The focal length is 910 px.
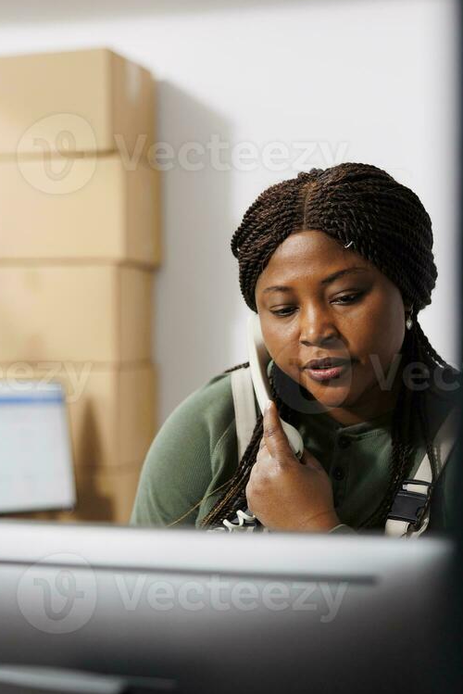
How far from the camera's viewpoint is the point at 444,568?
0.45 metres

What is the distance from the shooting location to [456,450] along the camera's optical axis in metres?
0.32

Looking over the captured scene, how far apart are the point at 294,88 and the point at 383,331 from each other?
1953 mm

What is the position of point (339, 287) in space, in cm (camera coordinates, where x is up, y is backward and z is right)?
(7, -109, 13)

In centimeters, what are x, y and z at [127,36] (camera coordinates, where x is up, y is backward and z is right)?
(101, -301, -34)

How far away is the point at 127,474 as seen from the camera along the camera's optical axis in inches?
112

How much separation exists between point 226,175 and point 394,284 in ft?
6.30

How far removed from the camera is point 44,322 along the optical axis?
2834 mm

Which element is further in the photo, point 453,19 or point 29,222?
point 29,222

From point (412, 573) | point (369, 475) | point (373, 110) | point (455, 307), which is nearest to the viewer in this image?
point (455, 307)

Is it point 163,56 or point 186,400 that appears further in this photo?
point 163,56

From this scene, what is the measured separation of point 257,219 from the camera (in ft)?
3.81

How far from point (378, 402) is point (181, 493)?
0.28m

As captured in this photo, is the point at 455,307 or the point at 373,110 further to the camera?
the point at 373,110

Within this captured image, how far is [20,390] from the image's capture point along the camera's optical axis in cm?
272

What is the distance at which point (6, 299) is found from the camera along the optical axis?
2.86m

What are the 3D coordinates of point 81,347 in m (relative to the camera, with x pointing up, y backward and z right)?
(0.00, -2.82, -0.46)

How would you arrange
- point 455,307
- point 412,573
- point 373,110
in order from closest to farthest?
point 455,307 < point 412,573 < point 373,110

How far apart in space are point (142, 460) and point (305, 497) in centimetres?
197

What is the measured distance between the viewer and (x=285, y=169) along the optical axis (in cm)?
296

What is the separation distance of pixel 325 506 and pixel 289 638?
0.58 metres

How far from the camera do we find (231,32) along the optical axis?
2.93m

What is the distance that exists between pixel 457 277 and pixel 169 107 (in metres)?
2.81
